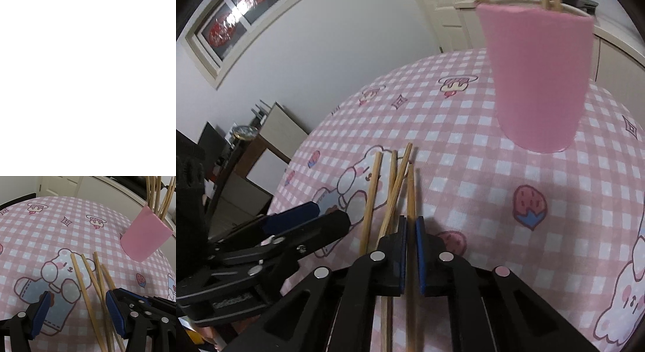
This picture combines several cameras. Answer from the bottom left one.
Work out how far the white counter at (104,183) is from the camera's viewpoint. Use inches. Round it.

16 in

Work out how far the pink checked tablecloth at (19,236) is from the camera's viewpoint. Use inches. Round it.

7 in

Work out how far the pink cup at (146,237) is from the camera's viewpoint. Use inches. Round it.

7 in

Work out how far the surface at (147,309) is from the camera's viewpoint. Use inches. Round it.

4 in

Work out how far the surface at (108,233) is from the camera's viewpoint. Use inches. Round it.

10 in

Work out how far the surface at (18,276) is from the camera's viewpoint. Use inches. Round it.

5 in

